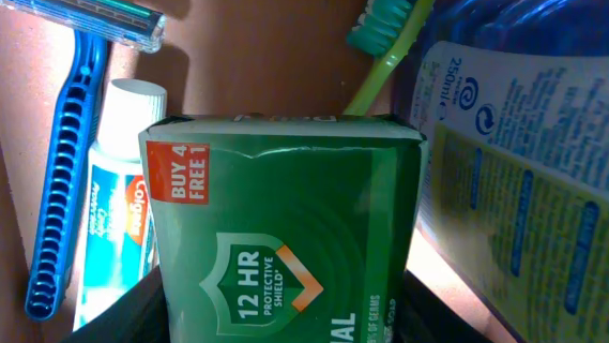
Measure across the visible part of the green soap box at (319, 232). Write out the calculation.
Actual size ≈ 4.7 cm
Edge pixels: (156, 232), (411, 232)
Apparent size = 411 - 156 = 255 px
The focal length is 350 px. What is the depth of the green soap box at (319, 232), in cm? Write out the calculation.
Depth = focal length * actual size / apparent size = 350 * 4.7 / 255 = 6.5 cm
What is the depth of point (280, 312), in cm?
6.5
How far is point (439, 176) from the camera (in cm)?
8.8
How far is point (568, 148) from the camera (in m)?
0.055
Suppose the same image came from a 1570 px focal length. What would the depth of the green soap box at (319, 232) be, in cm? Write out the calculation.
Depth = focal length * actual size / apparent size = 1570 * 4.7 / 255 = 28.9 cm
